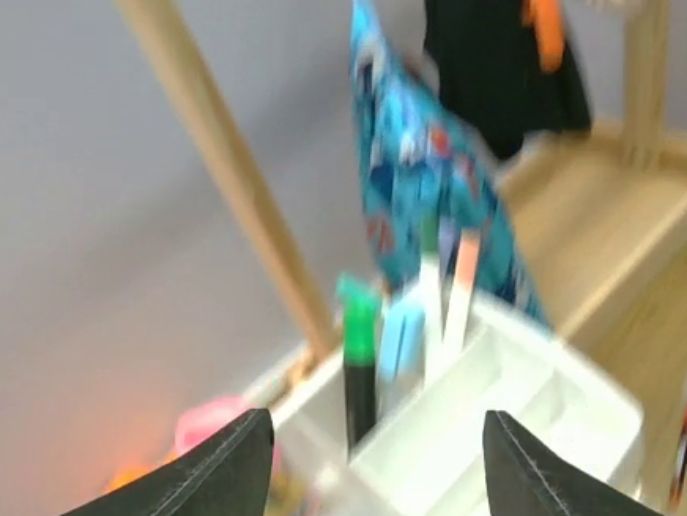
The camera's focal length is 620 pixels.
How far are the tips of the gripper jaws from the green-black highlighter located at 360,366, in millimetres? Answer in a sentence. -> The straight-line distance between the gripper tips and the green-black highlighter located at 360,366 is 224 millimetres.
